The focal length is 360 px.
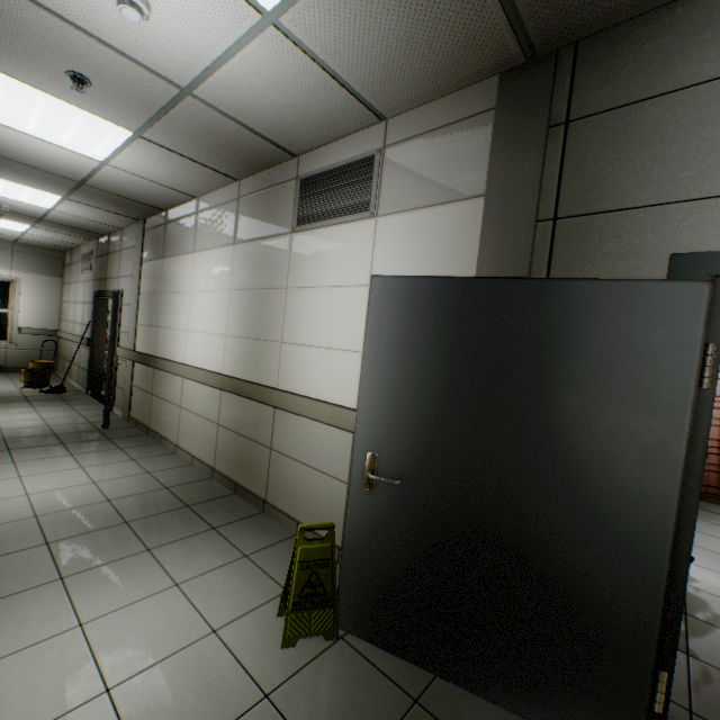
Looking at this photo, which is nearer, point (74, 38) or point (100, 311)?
point (74, 38)

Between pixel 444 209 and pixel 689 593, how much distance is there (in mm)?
3493

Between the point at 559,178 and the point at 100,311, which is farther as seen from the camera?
the point at 100,311

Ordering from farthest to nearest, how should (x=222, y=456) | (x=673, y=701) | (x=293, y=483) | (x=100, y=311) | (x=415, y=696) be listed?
(x=100, y=311) → (x=222, y=456) → (x=293, y=483) → (x=673, y=701) → (x=415, y=696)

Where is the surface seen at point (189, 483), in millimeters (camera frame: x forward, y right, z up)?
(3854, -1824, -1319)

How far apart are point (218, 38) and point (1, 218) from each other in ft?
24.9

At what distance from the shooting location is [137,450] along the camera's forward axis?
4656mm

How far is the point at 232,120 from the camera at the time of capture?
2807 millimetres

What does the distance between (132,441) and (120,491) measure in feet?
5.53

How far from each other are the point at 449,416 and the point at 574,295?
0.79 m

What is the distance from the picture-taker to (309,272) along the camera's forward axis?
10.2ft

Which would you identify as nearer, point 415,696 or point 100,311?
point 415,696

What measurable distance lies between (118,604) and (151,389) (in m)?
3.81

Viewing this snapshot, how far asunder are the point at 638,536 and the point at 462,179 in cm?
203

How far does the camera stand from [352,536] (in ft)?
6.70

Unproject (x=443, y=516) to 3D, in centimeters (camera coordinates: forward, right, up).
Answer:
(183, 42, -80)

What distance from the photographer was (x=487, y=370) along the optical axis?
1.74m

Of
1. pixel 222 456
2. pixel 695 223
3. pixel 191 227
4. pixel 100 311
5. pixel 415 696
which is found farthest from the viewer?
pixel 100 311

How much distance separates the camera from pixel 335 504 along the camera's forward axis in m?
2.81

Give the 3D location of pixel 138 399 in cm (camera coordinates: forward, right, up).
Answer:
(570, -350, -63)

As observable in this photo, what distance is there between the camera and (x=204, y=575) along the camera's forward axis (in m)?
2.44

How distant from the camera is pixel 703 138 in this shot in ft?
4.92

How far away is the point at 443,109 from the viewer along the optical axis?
2.31 meters
